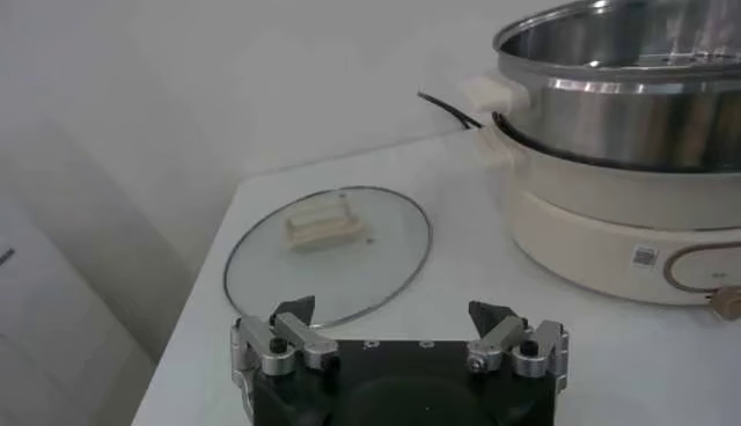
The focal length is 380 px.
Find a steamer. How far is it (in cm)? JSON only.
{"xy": [625, 139], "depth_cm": 26.8}
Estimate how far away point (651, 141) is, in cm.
26.0
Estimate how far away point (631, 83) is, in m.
0.25
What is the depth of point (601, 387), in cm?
28.7
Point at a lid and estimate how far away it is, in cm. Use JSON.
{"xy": [327, 252], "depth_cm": 48.2}
